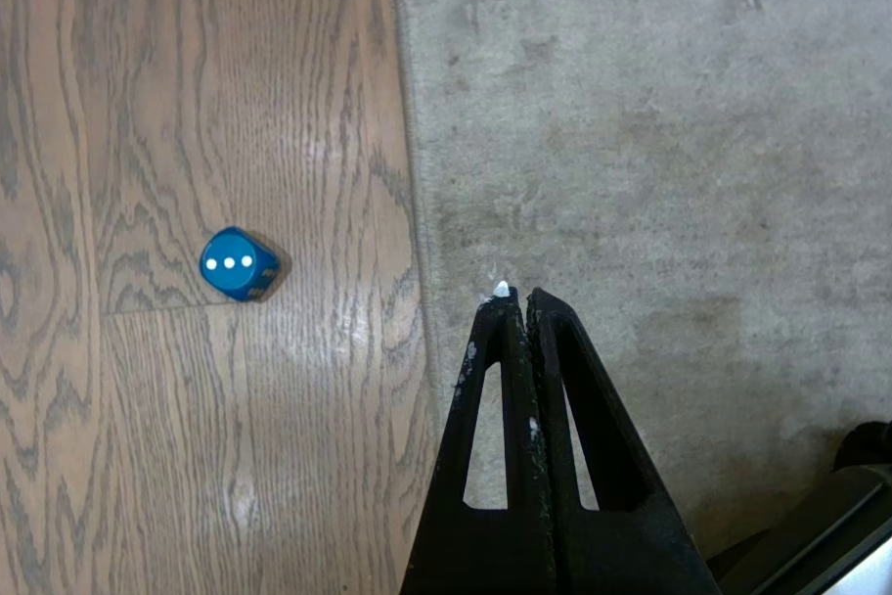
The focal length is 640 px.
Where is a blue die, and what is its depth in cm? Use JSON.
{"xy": [240, 267], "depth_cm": 51.7}
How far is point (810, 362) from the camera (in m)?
0.558
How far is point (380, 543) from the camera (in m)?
0.570
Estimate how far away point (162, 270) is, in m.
0.571
